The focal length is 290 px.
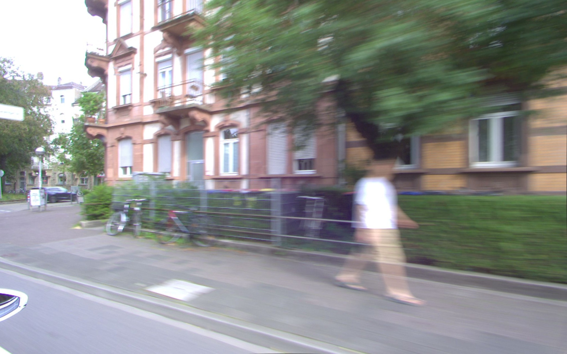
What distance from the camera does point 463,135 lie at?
2.93 metres

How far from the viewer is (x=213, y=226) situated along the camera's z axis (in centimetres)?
641

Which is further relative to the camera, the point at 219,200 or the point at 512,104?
the point at 512,104

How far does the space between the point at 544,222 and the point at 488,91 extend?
6.73 feet

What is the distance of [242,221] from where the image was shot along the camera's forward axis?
6438mm

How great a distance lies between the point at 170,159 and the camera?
1447 cm

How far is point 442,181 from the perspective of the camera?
8.60m

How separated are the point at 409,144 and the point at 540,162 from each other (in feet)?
15.0

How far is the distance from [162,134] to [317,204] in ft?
35.4

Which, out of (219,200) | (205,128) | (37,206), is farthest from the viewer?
(37,206)

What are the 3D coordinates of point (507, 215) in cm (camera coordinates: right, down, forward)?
(293, 41, 380)

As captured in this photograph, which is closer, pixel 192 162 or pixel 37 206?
pixel 192 162

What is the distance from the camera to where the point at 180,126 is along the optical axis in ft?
45.4

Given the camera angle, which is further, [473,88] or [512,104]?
[512,104]

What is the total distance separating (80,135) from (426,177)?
75.2 ft

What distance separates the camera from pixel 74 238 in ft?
25.9

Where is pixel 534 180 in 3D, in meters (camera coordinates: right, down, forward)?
(6.53, -0.05, 7.57)

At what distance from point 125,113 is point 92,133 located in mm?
2204

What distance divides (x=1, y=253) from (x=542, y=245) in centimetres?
977

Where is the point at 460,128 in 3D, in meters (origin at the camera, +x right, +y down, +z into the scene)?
(1.75, -0.51, 2.88)

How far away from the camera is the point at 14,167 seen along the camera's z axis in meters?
35.0

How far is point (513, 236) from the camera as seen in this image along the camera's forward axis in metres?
3.76

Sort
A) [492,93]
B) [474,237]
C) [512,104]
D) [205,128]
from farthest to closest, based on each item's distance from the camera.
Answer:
[205,128] > [512,104] > [474,237] > [492,93]
